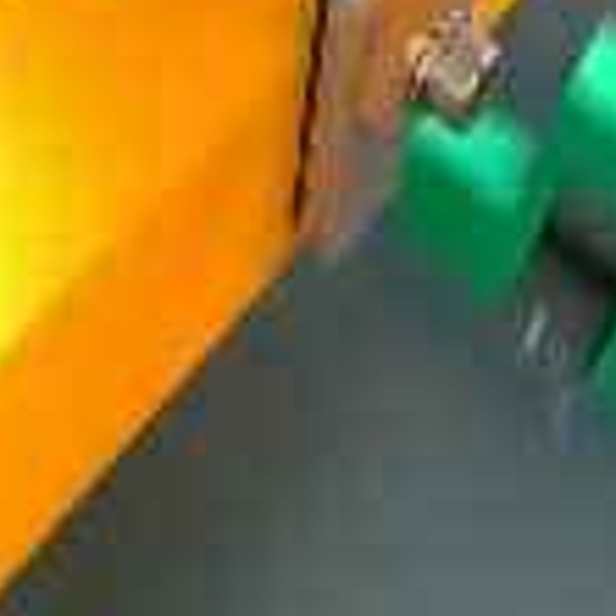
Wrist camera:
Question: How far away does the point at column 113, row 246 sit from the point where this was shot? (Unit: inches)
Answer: 4.3 in

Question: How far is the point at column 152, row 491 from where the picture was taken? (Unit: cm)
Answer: 33.7 cm

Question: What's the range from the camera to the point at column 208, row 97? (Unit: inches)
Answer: 4.8 in

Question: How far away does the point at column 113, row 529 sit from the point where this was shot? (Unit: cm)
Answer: 32.8 cm

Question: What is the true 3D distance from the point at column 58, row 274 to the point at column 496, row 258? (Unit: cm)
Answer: 29.7 cm

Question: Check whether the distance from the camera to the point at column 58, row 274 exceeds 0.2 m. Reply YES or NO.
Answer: NO

